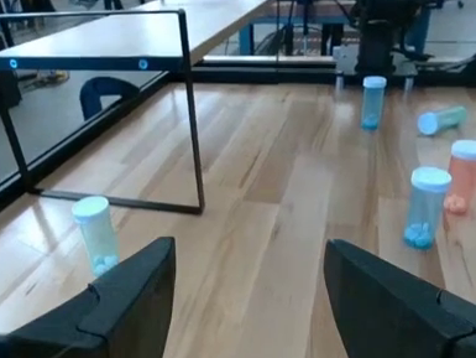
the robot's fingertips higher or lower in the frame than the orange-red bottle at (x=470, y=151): lower
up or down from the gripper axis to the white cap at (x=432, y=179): down
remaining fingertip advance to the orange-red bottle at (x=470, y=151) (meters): 0.212
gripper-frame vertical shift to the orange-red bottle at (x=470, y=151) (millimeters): down: 26
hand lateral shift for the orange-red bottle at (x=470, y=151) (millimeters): right: 188
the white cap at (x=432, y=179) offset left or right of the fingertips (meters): right: 0.140
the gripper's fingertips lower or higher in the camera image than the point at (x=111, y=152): lower
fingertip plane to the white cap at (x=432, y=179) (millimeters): 174
